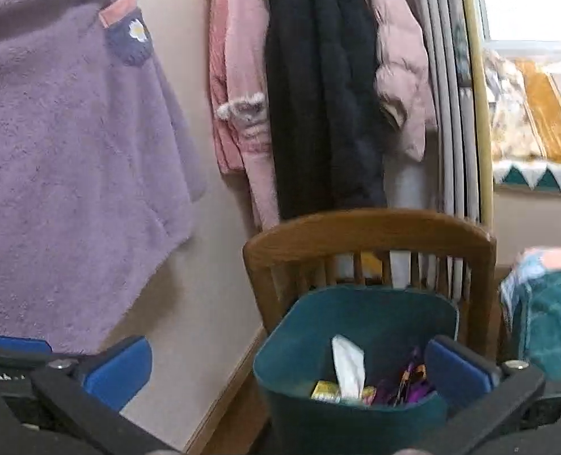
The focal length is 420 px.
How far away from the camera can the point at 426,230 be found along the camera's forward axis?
66.3 cm

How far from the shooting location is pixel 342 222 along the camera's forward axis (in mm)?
719

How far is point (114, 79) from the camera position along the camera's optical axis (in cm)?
73.6

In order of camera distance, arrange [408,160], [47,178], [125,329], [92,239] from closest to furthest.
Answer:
[47,178] < [92,239] < [125,329] < [408,160]

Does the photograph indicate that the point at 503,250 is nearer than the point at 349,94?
No

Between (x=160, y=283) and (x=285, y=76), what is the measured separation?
2.099 feet

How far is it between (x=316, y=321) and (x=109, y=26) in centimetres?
66.7

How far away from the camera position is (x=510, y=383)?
0.076m

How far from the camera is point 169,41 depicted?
1.065 meters

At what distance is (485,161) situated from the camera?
1320 mm

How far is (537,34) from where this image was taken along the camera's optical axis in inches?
66.91

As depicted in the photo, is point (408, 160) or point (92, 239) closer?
point (92, 239)

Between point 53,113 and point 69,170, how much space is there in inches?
3.99

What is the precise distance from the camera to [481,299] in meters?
0.640

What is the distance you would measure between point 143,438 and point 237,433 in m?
1.320

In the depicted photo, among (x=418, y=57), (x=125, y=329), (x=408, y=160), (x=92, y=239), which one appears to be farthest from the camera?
(x=408, y=160)

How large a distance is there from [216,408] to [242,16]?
1217 millimetres

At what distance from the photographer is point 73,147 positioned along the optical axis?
65.5cm

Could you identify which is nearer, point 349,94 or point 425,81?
point 349,94

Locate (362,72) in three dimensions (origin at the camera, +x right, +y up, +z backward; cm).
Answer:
(21.7, 41.5, -106.3)

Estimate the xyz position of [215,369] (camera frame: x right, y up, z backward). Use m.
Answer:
(-0.210, -0.456, -1.294)

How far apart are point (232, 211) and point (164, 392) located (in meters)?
0.635

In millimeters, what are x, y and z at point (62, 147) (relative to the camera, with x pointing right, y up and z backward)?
(-365, 136, -633)
